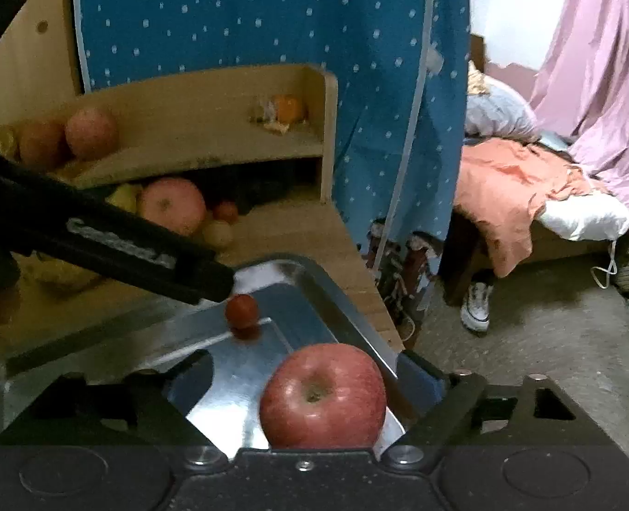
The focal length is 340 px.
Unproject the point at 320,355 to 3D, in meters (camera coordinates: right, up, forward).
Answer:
(0.003, -0.050, 0.170)

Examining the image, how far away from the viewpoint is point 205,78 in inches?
14.17

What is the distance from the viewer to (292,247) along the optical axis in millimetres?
319

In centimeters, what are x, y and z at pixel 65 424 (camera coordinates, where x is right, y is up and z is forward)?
(-5.2, -3.5, 5.2)

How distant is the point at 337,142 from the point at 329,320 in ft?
0.914

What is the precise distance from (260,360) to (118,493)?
0.188 meters

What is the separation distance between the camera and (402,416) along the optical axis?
0.610ft

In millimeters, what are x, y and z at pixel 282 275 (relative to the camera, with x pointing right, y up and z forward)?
(-26, -16, 279)

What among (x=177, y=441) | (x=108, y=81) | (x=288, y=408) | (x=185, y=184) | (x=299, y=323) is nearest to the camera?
(x=177, y=441)

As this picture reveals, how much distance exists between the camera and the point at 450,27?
322mm

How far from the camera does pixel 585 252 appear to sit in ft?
4.121

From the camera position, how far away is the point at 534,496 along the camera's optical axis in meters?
0.037

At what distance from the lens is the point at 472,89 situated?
165.9 cm

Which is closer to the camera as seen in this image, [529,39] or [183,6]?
[183,6]

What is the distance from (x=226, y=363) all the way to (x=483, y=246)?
1.048 meters

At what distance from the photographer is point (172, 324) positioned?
0.241 meters

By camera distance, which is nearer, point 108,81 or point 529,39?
point 108,81

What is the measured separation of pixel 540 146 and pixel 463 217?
106.2cm

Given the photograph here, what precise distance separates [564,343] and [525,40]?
227.3cm

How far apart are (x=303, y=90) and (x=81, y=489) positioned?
1.392 feet

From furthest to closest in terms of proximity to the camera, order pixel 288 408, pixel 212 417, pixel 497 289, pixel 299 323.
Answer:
pixel 497 289, pixel 299 323, pixel 212 417, pixel 288 408

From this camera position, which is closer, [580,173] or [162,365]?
[162,365]

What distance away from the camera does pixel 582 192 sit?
3.851ft
